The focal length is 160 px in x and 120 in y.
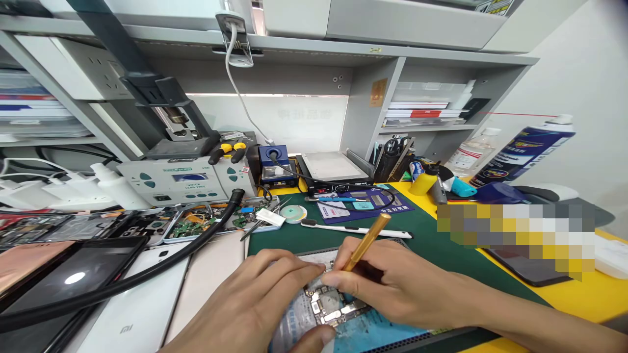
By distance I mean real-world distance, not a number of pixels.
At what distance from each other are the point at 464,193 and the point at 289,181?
0.402 metres

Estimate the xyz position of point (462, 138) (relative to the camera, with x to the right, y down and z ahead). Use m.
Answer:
(0.474, -0.160, 0.493)

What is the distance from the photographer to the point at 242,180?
0.986 feet

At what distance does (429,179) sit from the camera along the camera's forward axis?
1.153 ft

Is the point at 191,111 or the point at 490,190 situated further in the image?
the point at 490,190

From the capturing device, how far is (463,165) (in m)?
0.443

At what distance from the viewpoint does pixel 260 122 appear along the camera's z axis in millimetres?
460

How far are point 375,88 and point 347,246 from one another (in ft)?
1.334

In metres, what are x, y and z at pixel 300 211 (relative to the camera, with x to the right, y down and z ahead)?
(-0.021, 0.086, 0.295)

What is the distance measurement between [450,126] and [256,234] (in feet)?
1.879

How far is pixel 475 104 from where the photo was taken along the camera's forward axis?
1.350 feet

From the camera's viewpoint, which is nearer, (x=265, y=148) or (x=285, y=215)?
(x=285, y=215)

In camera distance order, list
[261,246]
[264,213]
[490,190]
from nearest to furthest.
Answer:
1. [261,246]
2. [264,213]
3. [490,190]

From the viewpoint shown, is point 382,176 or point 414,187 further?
point 382,176

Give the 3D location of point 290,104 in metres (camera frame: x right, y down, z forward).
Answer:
(-0.061, -0.273, 0.447)

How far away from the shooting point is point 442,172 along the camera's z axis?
0.406 metres

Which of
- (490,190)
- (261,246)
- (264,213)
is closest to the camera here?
(261,246)

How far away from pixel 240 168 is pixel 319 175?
0.166 meters

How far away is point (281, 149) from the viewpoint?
1.310 feet

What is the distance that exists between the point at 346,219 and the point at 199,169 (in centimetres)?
29.0

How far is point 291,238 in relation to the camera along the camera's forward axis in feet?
0.872

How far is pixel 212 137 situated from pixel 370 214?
38.1cm

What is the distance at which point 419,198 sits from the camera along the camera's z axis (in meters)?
0.368
